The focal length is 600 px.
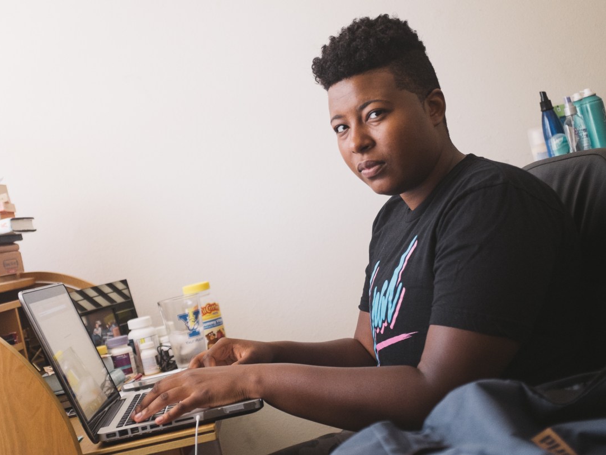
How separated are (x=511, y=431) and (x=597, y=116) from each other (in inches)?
67.3

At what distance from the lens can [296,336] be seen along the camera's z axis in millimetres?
2016

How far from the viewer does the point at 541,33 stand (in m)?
2.10

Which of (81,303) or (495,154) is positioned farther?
(495,154)

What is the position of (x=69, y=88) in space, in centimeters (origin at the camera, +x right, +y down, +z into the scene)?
(-77, -46, 199)

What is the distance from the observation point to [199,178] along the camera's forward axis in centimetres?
201

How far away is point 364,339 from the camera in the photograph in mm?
1349

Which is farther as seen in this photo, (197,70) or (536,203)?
(197,70)

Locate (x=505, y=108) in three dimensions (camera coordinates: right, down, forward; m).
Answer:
(0.70, -0.41, 2.08)

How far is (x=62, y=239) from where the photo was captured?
1.99 metres

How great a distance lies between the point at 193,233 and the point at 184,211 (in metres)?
0.08

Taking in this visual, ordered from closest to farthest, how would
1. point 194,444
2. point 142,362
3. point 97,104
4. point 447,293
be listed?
point 447,293
point 194,444
point 142,362
point 97,104

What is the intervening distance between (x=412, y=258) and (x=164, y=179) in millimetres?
1233

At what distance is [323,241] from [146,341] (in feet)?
2.30

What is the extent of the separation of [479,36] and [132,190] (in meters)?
1.29

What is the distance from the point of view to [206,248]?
2011 mm

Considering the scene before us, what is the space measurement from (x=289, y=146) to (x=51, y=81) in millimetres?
807

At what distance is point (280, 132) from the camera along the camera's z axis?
203 centimetres

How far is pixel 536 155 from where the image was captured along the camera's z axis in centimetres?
200

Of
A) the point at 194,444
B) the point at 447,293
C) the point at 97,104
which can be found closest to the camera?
the point at 447,293

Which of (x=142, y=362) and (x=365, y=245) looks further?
(x=365, y=245)

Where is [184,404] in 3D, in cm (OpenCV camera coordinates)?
(-19, 28, 95)

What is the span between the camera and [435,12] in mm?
2060
